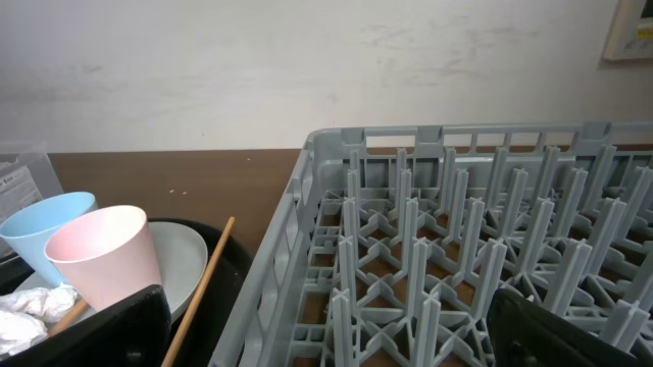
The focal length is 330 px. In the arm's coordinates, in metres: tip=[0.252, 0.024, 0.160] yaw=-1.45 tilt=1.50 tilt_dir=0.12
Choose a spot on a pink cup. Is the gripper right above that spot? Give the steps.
Pink cup: pixel (100, 275)
Spot straight below the gripper: below the picture
Gap right in the picture ≈ -0.188 m
Gap up in the picture ≈ 0.128 m
Picture right, in the arm's axes = (cos(yaw), sin(yaw)) = (cos(-1.45), sin(-1.45)) = (0.121, -0.993)
Picture up, in the arm's axes = (-sin(yaw), cos(yaw)) = (0.993, 0.121)
Move = gap right * picture right + gap up * picture up = -0.188 * (0.121, -0.993) + 0.128 * (0.993, 0.121) = (0.104, 0.202) m
New position = tip + move = (0.252, 0.024) + (0.104, 0.202) = (0.356, 0.226) m
Length of the move = sqrt(0.104^2 + 0.202^2) = 0.227 m
Lined up (within 0.02 m)? 0.227 >= 0.02, so no
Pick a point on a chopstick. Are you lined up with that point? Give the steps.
Chopstick: pixel (185, 325)
Spot straight below the gripper: below the picture
Gap right in the picture ≈ -0.131 m
Gap up in the picture ≈ 0.119 m
Picture right, in the arm's axes = (cos(yaw), sin(yaw)) = (cos(-1.45), sin(-1.45)) = (0.121, -0.993)
Picture up, in the arm's axes = (-sin(yaw), cos(yaw)) = (0.993, 0.121)
Move = gap right * picture right + gap up * picture up = -0.131 * (0.121, -0.993) + 0.119 * (0.993, 0.121) = (0.102, 0.144) m
New position = tip + move = (0.252, 0.024) + (0.102, 0.144) = (0.354, 0.168) m
Length of the move = sqrt(0.102^2 + 0.144^2) = 0.176 m
Lined up (within 0.02 m)? 0.176 >= 0.02, so no
